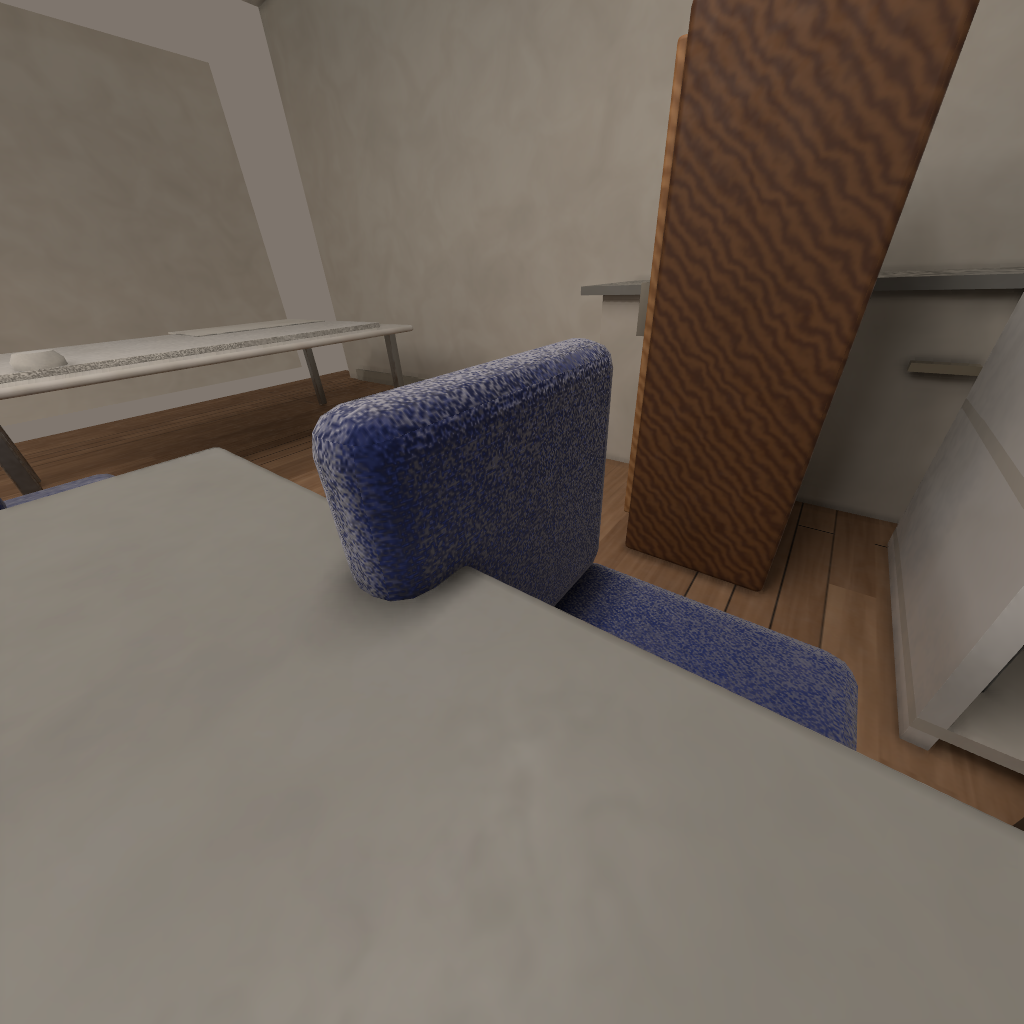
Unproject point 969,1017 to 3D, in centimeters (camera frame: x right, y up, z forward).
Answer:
(17.5, -19.3, 15.1)

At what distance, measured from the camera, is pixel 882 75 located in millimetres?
761

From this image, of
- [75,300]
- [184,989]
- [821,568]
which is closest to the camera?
[184,989]

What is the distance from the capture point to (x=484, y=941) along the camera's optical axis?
175 millimetres

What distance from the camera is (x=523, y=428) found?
16.52 inches

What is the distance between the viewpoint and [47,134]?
343.7 centimetres

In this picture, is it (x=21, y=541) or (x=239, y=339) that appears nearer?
(x=21, y=541)

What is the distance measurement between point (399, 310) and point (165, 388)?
2.997 meters

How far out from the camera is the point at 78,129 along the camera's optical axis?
3557mm

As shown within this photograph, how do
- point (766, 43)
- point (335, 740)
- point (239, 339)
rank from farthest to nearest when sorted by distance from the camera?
1. point (239, 339)
2. point (766, 43)
3. point (335, 740)

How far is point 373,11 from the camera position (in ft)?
8.969

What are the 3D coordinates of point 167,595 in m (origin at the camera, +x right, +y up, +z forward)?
(-0.335, -0.081, 0.385)

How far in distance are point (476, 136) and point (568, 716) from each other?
3.621 m

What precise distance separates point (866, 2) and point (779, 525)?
1.120 meters

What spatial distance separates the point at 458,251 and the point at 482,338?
0.659 metres

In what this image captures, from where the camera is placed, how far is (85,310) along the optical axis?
388.5 cm

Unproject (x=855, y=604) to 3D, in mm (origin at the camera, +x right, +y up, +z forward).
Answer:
(1139, -307, 1312)

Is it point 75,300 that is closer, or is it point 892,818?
point 892,818

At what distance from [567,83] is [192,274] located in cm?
446.9

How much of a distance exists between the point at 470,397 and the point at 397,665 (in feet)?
0.769

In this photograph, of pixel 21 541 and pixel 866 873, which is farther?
pixel 21 541

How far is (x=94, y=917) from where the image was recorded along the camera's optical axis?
188 millimetres

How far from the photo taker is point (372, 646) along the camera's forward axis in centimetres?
31.9
